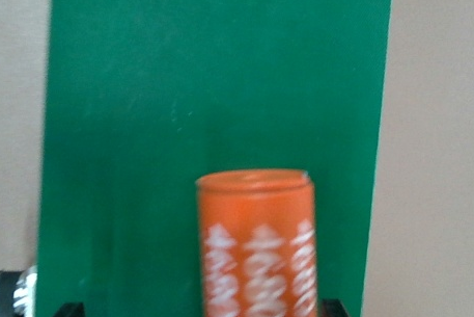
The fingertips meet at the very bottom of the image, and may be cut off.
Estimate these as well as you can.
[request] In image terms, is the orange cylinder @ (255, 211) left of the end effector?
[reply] no
